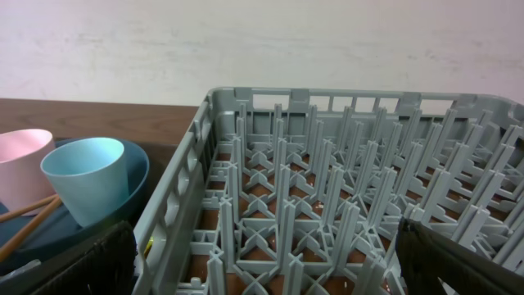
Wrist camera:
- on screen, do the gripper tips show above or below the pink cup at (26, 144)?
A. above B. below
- B.
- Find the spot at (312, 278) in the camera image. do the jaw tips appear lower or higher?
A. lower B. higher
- B.
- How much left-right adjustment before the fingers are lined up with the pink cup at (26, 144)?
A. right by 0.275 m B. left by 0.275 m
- B.
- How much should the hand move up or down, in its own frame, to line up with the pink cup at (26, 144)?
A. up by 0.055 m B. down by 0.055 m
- B.
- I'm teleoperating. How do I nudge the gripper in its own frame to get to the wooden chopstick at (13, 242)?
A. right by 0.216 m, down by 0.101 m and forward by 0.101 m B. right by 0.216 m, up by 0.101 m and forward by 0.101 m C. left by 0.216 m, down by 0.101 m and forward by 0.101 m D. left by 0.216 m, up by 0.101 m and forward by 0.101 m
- C.
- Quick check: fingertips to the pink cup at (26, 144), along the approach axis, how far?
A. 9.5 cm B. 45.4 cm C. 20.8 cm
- C.
